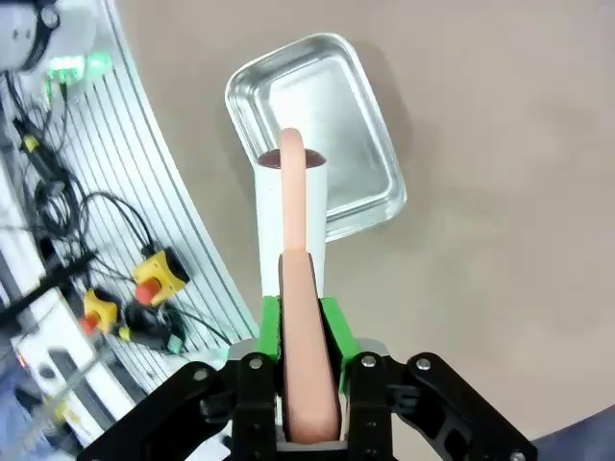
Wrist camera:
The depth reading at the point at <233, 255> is 42.9 cm.
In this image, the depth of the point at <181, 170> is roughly 40.4 cm.
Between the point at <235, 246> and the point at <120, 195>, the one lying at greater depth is the point at <120, 195>.
